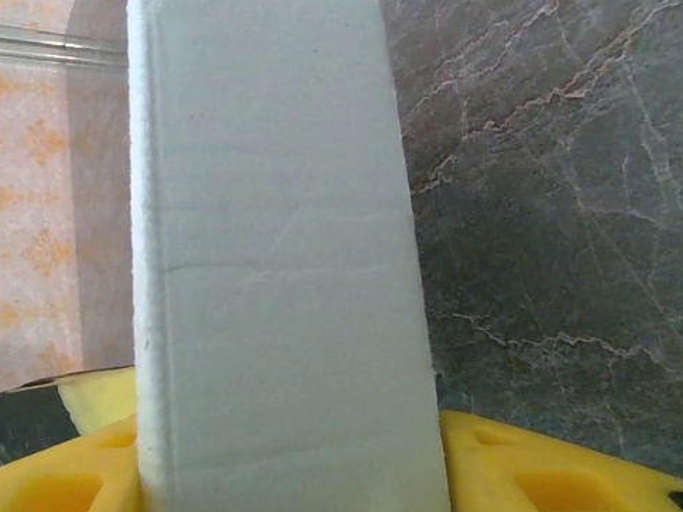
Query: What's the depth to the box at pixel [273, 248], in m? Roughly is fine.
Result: 0.07 metres.
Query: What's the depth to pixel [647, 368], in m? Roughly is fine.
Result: 0.10 metres.
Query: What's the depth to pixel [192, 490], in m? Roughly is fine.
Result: 0.07 metres.
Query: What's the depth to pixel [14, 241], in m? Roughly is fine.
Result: 0.64 metres.
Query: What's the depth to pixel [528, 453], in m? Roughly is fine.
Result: 0.08 metres.
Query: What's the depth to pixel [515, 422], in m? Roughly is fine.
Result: 0.13 metres.
